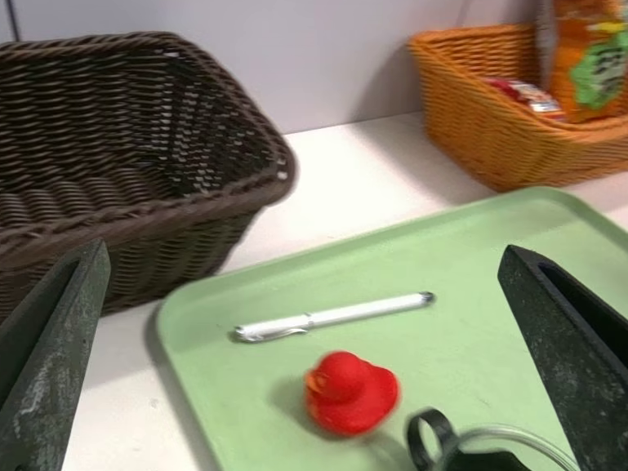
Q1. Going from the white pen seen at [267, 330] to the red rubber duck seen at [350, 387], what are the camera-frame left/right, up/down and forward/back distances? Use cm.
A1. right by 4.1 / down by 2.3 / back by 5.7

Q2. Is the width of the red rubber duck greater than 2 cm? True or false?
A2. True

